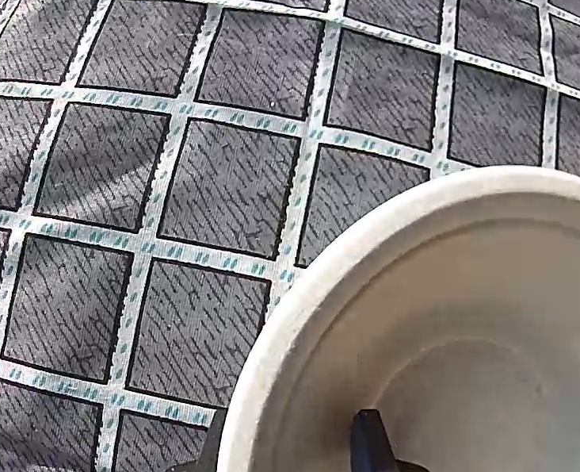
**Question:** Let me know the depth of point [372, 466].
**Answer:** 0.090 m.

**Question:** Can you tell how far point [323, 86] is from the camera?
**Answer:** 0.156 m.

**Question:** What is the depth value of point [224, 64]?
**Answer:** 0.157 m.

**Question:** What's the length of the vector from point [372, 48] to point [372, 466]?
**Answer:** 0.133 m.

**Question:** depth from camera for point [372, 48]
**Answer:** 0.160 m.

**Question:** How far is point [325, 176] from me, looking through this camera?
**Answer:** 0.149 m.

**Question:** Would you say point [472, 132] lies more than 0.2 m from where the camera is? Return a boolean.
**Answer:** False

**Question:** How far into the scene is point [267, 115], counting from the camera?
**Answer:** 0.153 m.

